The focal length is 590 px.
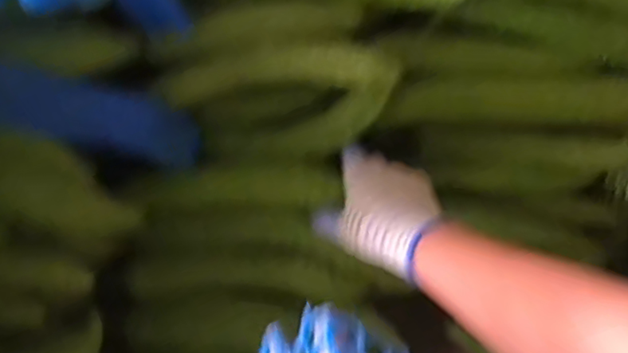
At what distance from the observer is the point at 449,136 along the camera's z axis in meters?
0.632

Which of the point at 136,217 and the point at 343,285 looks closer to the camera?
the point at 136,217

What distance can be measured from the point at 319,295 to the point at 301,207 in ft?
0.314

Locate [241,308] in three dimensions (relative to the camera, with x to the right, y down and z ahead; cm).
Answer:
(-7.8, 13.9, 61.5)

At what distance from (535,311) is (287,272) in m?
0.303

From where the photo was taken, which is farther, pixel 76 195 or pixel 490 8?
pixel 490 8

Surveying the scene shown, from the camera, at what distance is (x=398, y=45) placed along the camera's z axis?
0.603 meters

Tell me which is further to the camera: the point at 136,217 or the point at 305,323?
the point at 136,217

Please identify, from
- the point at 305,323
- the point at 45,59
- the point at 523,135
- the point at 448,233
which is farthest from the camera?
the point at 523,135

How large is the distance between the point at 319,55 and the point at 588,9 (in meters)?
0.277

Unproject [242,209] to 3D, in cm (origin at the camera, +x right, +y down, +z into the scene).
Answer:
(-7.2, 3.3, 58.0)

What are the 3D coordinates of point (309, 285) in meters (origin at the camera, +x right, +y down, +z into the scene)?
(-0.006, 0.112, 0.604)

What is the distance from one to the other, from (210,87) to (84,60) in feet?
0.389

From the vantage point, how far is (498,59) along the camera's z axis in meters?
0.614

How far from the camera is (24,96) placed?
0.459 m

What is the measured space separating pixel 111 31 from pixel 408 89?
300mm

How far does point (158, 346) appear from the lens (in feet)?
1.963

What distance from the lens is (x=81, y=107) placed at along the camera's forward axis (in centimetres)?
49.5

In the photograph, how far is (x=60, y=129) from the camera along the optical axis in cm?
47.9

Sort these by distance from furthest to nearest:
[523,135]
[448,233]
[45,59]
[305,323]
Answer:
[523,135], [45,59], [448,233], [305,323]

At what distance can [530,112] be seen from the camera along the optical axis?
2.058ft

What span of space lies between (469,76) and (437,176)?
0.358ft

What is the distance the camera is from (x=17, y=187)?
1.447 ft
